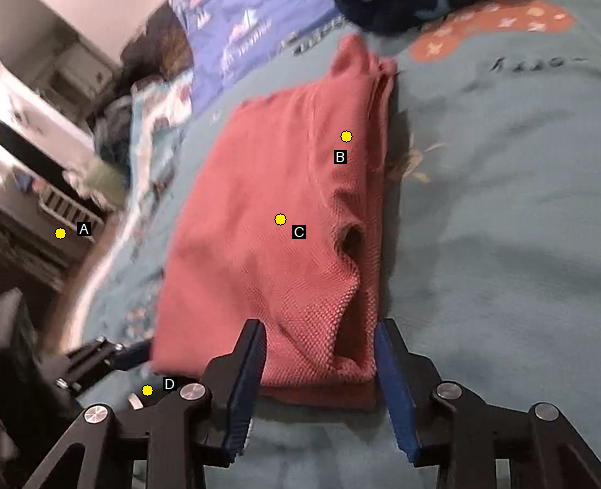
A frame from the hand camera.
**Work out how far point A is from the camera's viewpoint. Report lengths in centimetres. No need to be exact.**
362

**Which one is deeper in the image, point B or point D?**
point D

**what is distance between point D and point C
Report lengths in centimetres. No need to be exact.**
19

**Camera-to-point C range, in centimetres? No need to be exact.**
19

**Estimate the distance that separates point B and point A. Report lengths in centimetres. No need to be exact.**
470

